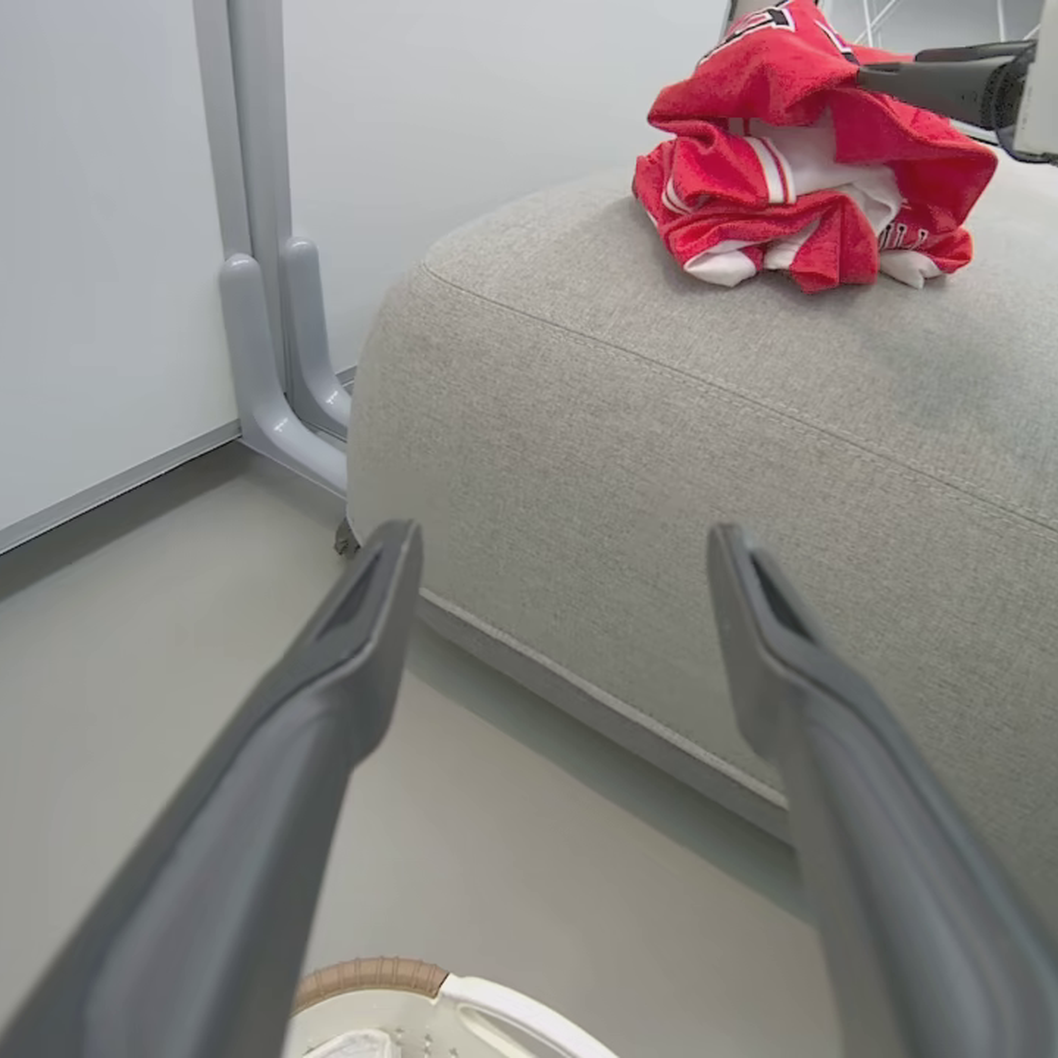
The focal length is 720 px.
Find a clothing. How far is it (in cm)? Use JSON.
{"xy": [792, 163], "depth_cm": 37.9}
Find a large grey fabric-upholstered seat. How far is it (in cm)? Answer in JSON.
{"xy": [851, 484], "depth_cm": 33.7}
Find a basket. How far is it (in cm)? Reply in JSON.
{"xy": [425, 1013], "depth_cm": 29.7}
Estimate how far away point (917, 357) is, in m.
0.36
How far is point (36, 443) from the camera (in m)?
0.53
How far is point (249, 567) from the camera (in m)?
0.65
